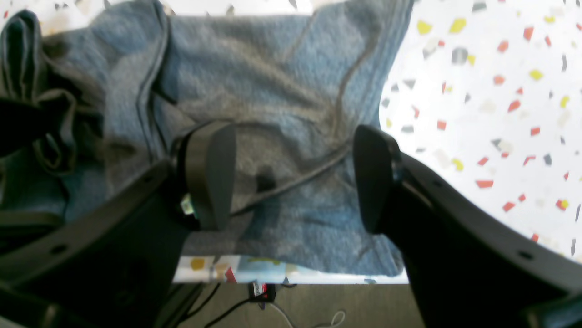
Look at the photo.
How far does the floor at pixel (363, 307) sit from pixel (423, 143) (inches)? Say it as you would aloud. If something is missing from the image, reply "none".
thirty-nine inches
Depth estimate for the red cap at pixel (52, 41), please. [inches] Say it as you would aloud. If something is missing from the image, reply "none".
none
